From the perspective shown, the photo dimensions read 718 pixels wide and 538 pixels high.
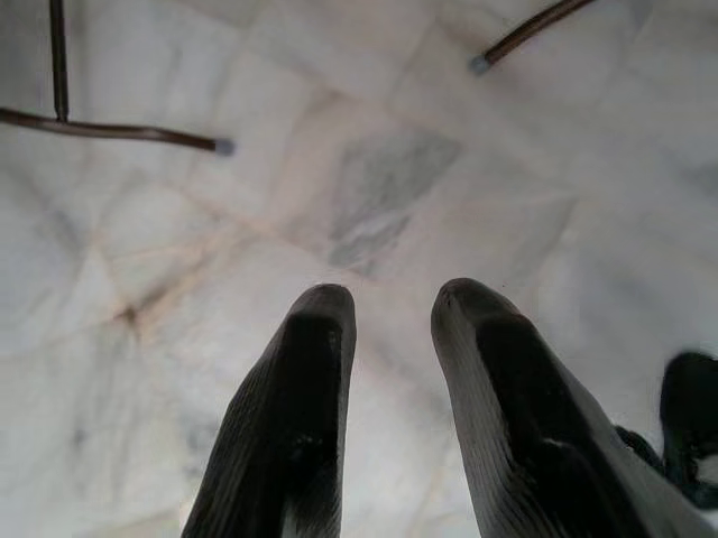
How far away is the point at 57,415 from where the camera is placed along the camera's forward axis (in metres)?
0.789

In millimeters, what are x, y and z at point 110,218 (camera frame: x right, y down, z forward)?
(-455, -95, 823)

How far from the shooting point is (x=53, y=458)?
0.783 metres

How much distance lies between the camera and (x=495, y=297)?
89 mm

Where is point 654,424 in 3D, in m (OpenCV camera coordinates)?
(0.388, 0.205, 0.610)

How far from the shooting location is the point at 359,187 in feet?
2.371

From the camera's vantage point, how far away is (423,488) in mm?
658

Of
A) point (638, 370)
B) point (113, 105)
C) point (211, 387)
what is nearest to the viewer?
point (638, 370)

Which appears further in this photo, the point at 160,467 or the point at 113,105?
the point at 113,105

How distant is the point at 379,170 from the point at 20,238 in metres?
0.684

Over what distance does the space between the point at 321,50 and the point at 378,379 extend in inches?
22.45

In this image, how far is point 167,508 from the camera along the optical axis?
72.4cm

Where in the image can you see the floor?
[370,201]

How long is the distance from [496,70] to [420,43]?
0.454 ft

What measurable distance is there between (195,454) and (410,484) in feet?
1.104

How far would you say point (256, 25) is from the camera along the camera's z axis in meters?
0.827

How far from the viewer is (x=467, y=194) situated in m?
0.690

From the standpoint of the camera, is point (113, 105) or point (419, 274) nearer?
point (419, 274)
